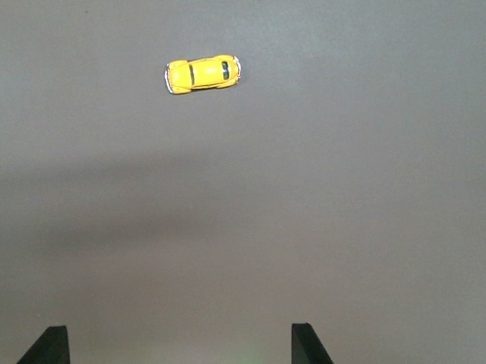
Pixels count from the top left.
A grasp on the yellow beetle car requires a jaw opening of about 4.2 cm.
A ruler laid along the yellow beetle car would read about 11.6 cm.
The distance between the camera and the yellow beetle car comes out to 56.1 cm.
